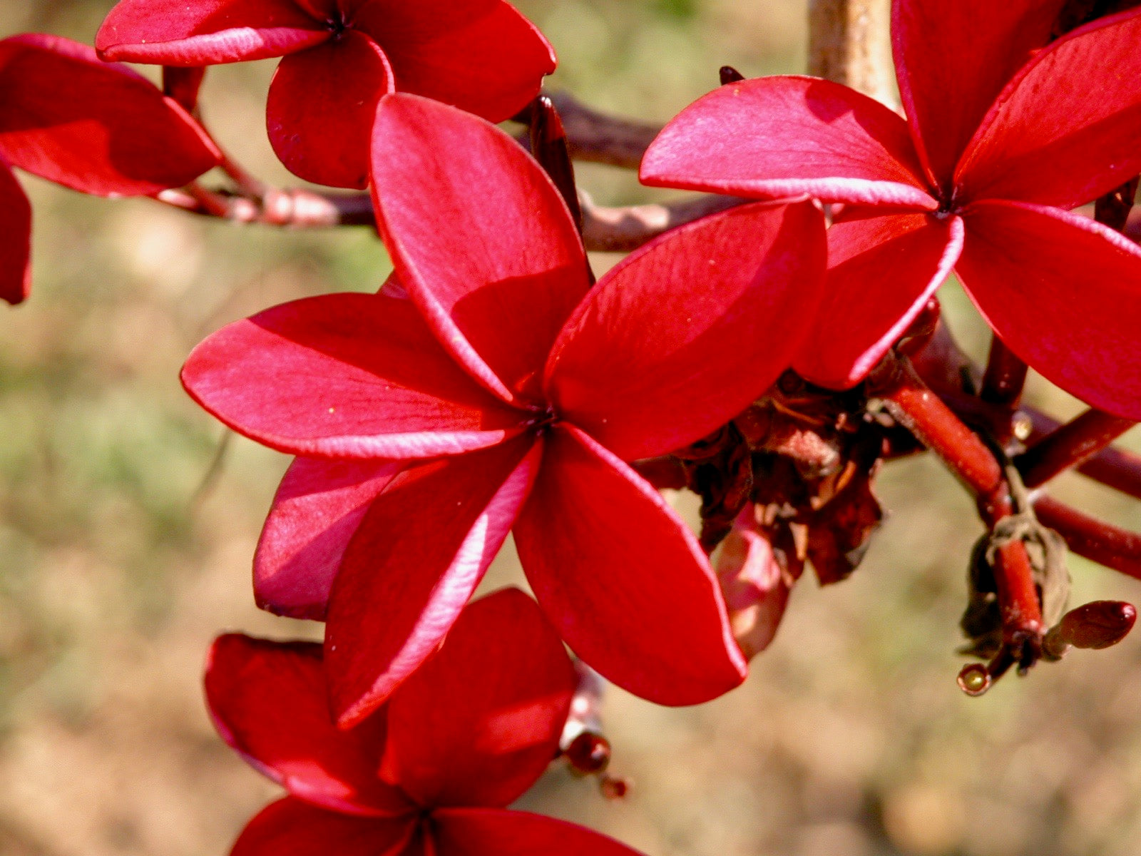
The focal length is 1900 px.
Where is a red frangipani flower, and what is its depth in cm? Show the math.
Location: (507, 414)
Edges: (260, 588), (813, 205)
Size in pixels = √((813 − 260)² + (588 − 205)²) = 673 px
Physical size ≈ 7.2 cm
Distance from the camera = focal length × physical size / size in pixels = 1900 × 7.2 / 673 = 20.3 cm
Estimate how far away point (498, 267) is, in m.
0.205
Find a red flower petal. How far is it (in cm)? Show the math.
Location: (342, 381)
Edges: (190, 357), (518, 414)
Size in pixels = √((518 − 190)² + (414 − 357)²) = 333 px
Physical size ≈ 3.6 cm
Distance from the camera = focal length × physical size / size in pixels = 1900 × 3.6 / 333 = 20.5 cm
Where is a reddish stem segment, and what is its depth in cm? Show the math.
Location: (979, 482)
Edges: (904, 359), (1041, 635)
Size in pixels = √((1041 − 904)² + (635 − 359)²) = 308 px
Physical size ≈ 3.8 cm
Distance from the camera = focal length × physical size / size in pixels = 1900 × 3.8 / 308 = 23.4 cm
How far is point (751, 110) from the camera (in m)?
0.207
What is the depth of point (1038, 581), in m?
0.242
